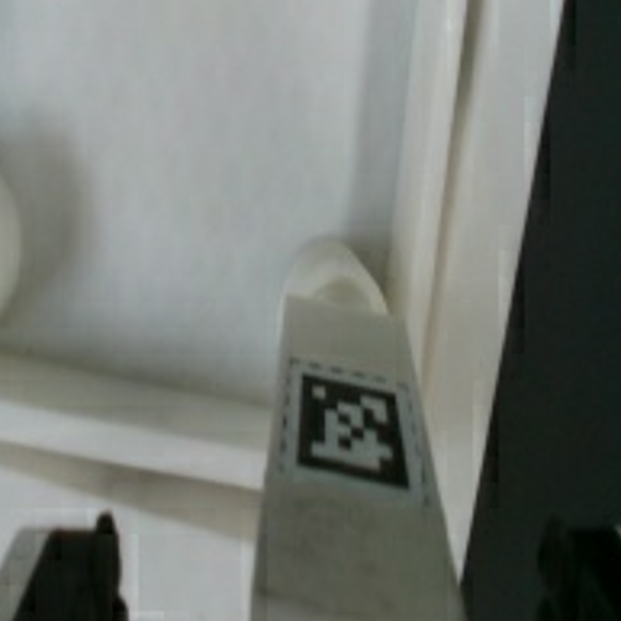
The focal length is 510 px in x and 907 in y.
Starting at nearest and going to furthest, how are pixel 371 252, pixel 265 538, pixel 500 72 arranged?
1. pixel 265 538
2. pixel 500 72
3. pixel 371 252

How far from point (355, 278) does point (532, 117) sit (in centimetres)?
5.7

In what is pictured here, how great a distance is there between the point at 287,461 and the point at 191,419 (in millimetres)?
71

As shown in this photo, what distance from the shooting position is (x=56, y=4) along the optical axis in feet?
0.50

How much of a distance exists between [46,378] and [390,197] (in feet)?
0.38

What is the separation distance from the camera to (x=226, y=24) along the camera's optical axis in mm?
158

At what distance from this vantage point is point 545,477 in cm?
19.3

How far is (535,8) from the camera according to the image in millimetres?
144

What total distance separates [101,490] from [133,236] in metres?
0.05

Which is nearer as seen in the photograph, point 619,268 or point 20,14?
point 20,14

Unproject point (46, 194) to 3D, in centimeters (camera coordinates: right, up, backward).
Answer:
(-8.3, 2.0, -15.7)

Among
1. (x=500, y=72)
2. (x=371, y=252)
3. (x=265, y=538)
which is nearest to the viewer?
(x=265, y=538)

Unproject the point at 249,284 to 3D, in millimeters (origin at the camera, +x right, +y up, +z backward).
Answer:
(-20, 5, -168)

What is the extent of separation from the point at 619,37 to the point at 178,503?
0.17 m

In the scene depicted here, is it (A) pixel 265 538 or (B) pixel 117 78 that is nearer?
(A) pixel 265 538

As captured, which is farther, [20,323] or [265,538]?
[20,323]

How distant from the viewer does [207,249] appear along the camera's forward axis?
165 mm

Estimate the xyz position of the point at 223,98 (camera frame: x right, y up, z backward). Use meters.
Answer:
(-0.028, 0.038, -0.161)

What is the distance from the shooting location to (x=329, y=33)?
163mm

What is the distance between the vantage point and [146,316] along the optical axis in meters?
0.17

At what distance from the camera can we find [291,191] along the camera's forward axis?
0.547ft

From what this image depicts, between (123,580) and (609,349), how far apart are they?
17.4 cm

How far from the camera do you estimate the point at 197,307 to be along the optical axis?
16.7 cm
